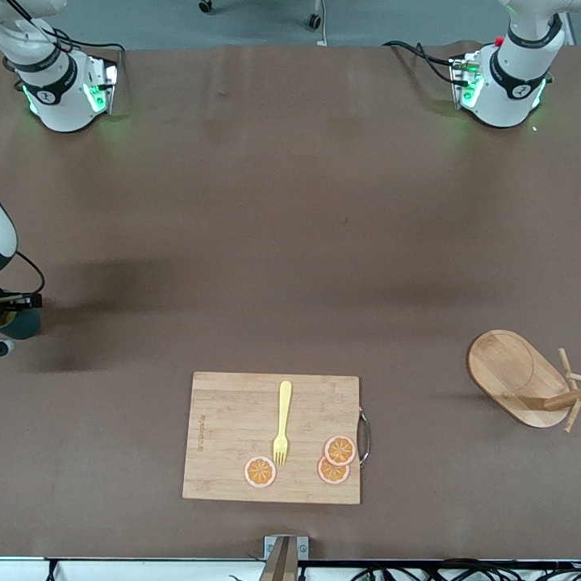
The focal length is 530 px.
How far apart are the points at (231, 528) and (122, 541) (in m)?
0.199
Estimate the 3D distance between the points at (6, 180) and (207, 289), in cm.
55.6
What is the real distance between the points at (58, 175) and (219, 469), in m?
0.772
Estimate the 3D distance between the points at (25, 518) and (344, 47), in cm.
128.3
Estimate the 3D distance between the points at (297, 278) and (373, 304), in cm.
17.0
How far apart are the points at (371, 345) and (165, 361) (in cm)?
42.4
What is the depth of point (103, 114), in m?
1.302
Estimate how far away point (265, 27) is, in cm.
245.5
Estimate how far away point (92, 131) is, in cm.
128.9
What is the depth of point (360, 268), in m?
1.151
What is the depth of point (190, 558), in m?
0.965
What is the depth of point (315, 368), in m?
1.076
